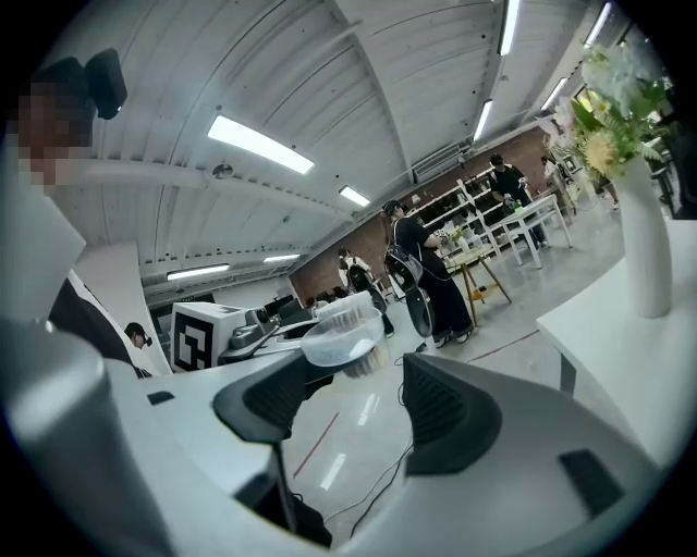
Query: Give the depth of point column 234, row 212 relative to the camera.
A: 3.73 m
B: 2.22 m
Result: B
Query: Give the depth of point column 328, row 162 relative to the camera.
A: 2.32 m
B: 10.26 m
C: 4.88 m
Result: A
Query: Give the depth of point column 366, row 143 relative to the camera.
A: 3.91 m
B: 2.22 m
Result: B
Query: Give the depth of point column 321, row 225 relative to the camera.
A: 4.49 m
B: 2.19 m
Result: A
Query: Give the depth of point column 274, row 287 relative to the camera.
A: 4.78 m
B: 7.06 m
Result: A
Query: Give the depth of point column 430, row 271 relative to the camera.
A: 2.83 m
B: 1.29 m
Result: B
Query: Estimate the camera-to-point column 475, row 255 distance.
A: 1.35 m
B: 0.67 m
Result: A
